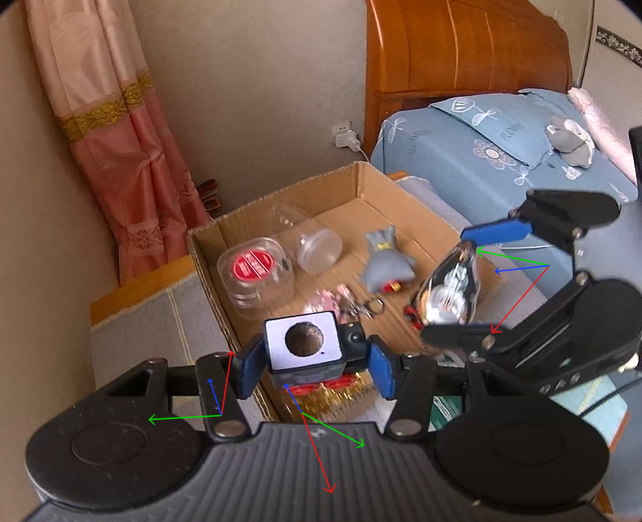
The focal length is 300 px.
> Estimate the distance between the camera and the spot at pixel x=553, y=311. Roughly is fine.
11cm
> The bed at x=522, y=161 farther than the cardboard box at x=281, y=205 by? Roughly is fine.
34cm
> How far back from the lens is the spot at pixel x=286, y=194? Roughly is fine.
36cm
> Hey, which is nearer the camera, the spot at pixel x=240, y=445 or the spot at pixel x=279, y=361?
The spot at pixel x=240, y=445
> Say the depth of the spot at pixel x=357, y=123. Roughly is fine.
111cm
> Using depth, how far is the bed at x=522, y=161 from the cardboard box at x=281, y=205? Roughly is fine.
79cm
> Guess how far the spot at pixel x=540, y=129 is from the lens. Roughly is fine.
76cm
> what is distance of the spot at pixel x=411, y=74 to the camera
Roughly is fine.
82cm
